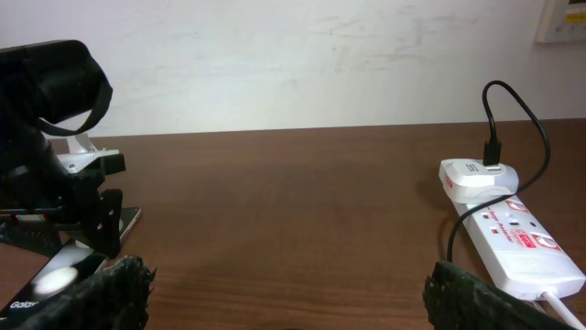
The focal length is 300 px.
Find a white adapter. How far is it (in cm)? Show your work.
Pixel: (474, 182)
Edge pixels: (479, 160), (479, 203)
Apparent span = 203 - 160 = 43 px
Actual span ≈ 5.0 cm
Depth = focal length * actual span / apparent span = 300 * 5.0 / 43 = 34.9 cm
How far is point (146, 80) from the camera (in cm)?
61.3
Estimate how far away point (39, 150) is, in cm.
26.6
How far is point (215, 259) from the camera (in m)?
0.328
